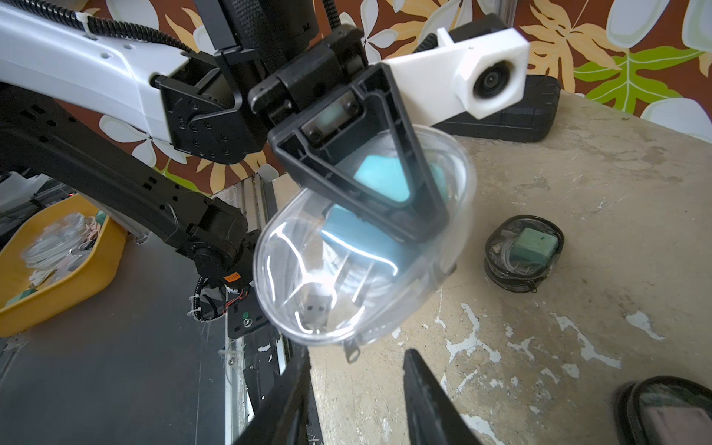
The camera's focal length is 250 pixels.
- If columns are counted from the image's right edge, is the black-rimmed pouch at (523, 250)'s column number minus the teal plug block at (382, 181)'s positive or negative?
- negative
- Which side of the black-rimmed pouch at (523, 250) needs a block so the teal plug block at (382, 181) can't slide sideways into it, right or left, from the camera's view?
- left
